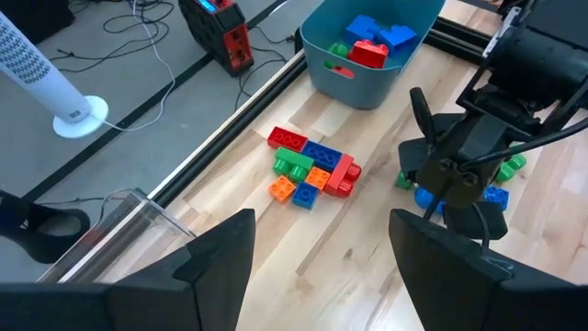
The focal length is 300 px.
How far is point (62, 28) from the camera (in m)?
2.080
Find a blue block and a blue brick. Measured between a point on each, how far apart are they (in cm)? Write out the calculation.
Blue block: pixel (307, 192), depth ~ 46.5 cm
Blue brick: pixel (325, 156), depth ~ 49.2 cm
Difference in the image plane ~ 6.5 cm
Depth difference = 49.2 - 46.5 = 2.7 cm
Total distance = sqrt(difference in the image plane**2 + depth difference**2) = sqrt(6.5**2 + 2.7**2) = 7.0 cm
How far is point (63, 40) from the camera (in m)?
2.017
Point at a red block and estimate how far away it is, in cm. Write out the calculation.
Location: (282, 138)
Edges: (269, 135), (303, 147)
Size in the image = sqrt((303 - 269)**2 + (147 - 135)**2) = 36 px
True size ~ 6.5 cm
Distance = focal length * true size / size in the image = 300 * 6.5 / 36 = 54.2 cm
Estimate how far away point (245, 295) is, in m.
0.415
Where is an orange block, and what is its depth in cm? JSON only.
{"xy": [282, 188], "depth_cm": 47.1}
